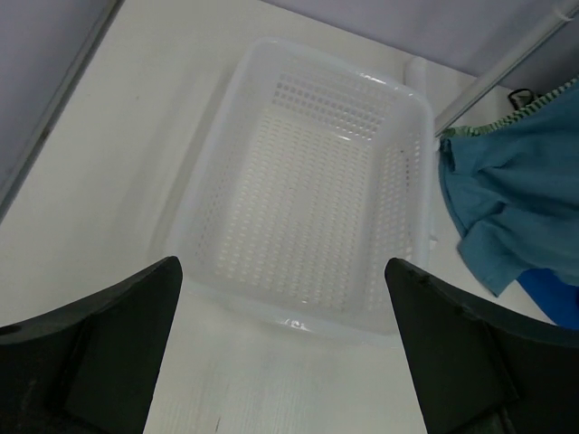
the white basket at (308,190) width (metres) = 0.265
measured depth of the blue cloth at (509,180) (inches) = 20.8
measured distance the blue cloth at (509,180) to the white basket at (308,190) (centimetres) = 30.8
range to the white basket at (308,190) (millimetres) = 496
